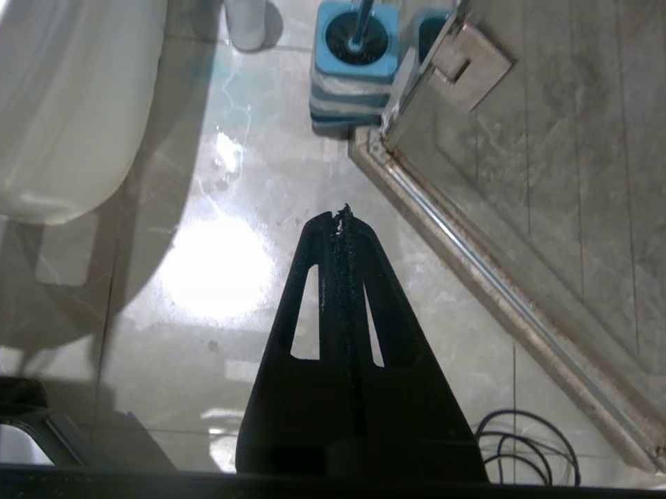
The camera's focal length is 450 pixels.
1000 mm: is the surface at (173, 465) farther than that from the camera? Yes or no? No.
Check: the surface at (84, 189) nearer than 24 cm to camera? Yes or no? No.
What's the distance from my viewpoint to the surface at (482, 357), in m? Looks like 0.661 m.
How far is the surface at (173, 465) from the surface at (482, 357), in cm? It comes to 45.6 cm.
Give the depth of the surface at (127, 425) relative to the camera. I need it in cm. 59.1 cm from the camera.
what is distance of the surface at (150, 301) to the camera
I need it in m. Roughly 0.622 m from the viewpoint.
